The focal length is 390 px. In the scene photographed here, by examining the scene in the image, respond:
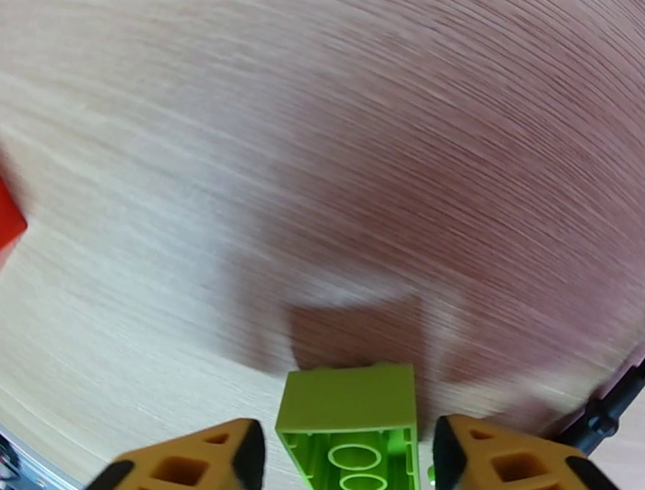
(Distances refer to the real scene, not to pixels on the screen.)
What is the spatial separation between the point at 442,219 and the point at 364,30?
0.040 m

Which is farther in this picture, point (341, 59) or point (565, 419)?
point (565, 419)

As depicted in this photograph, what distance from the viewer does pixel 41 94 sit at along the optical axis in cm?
7.2

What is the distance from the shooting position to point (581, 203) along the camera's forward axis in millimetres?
69

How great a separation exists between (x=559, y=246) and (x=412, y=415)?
5.0cm

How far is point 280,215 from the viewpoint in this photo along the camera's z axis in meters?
0.080

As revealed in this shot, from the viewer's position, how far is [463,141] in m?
0.068

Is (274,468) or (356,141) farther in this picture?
(274,468)

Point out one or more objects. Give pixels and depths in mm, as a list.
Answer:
- lime-green plastic brick (345, 396): 84 mm

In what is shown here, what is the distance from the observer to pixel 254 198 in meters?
0.079

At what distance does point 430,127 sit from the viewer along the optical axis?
0.068 m

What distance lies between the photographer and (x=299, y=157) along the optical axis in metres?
0.074

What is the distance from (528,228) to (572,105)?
0.028 metres

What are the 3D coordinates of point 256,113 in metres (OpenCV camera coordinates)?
(-0.013, -0.025, 0.071)

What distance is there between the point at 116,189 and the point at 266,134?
1.60 inches

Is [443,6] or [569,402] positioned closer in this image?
[443,6]

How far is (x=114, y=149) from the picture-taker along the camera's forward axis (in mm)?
78

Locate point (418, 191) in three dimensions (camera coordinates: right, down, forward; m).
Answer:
(0.019, -0.010, 0.074)
